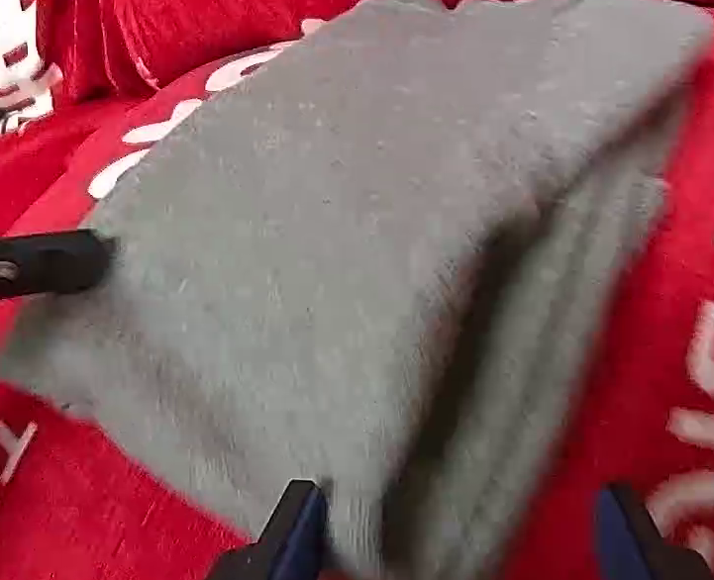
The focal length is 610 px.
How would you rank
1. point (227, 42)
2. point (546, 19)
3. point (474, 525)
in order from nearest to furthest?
1. point (474, 525)
2. point (546, 19)
3. point (227, 42)

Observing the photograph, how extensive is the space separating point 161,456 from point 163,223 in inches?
3.08

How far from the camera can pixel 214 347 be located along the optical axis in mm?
162

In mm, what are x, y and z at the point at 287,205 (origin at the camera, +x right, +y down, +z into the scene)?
(-22, -26, 186)

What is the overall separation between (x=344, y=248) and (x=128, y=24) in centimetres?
50.8

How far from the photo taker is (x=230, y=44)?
1.674 feet

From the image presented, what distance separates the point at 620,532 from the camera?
0.089m

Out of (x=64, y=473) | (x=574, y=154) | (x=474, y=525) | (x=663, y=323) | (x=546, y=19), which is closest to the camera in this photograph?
(x=474, y=525)

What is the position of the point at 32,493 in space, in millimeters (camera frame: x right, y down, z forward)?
(-139, 80, 219)

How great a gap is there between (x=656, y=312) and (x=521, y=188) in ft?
0.171

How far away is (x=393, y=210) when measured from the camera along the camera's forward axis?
16.9 cm

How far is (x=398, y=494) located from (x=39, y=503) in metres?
0.169

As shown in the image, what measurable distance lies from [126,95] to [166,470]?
1.951 ft

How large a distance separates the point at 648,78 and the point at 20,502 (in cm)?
30.1

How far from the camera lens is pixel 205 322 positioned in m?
0.168

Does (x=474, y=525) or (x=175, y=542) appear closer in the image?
(x=474, y=525)

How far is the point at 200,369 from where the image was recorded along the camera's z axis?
0.162 metres

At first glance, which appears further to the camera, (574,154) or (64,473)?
(64,473)

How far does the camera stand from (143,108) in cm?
51.2

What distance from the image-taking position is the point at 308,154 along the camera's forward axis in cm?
20.4

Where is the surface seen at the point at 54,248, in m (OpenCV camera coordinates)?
(-0.097, -0.015, 0.178)

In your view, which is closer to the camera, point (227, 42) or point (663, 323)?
point (663, 323)

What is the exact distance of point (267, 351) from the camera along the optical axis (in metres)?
0.154
